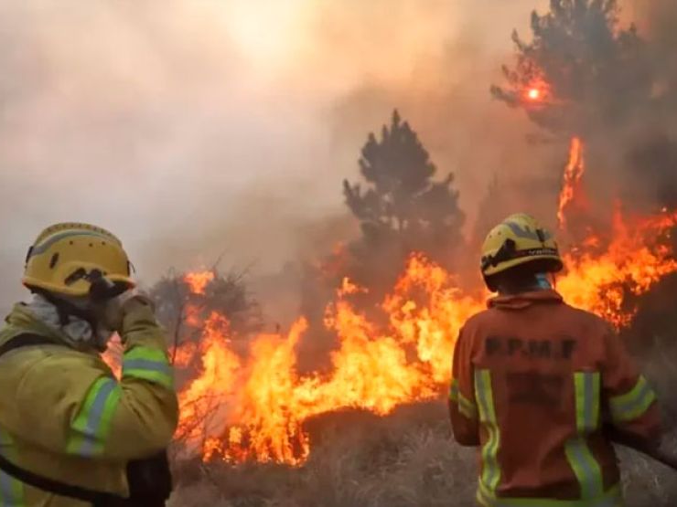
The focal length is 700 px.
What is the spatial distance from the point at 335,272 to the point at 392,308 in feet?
13.3

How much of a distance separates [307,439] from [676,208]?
30.7ft

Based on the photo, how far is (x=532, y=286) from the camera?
8.70 ft

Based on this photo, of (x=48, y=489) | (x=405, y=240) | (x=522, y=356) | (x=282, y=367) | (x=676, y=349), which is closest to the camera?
(x=48, y=489)

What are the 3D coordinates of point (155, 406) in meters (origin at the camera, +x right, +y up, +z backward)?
(-0.50, -0.42, -1.88)

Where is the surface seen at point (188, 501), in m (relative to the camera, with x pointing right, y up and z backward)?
(-1.37, -2.28, -6.32)

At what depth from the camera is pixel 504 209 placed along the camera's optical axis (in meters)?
21.7

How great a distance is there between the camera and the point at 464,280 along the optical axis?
19016 mm

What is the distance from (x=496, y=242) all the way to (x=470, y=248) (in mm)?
19028

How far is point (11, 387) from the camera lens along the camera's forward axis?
1.85m

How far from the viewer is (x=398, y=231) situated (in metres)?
21.8

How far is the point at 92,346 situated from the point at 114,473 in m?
0.40

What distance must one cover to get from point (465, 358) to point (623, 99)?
16167 mm

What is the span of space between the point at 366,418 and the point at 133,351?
10339 mm

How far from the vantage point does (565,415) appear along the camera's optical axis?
2.41 m

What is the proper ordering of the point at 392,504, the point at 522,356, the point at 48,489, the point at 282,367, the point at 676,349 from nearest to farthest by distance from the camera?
the point at 48,489 < the point at 522,356 < the point at 392,504 < the point at 676,349 < the point at 282,367

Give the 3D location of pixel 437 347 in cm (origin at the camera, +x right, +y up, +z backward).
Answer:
(212, -202, -1500)

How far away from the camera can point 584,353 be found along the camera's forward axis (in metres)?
2.41

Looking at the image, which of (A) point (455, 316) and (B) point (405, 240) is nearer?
(A) point (455, 316)

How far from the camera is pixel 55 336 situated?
205 centimetres

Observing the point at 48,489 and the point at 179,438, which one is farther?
the point at 179,438

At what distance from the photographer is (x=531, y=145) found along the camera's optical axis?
69.2 feet
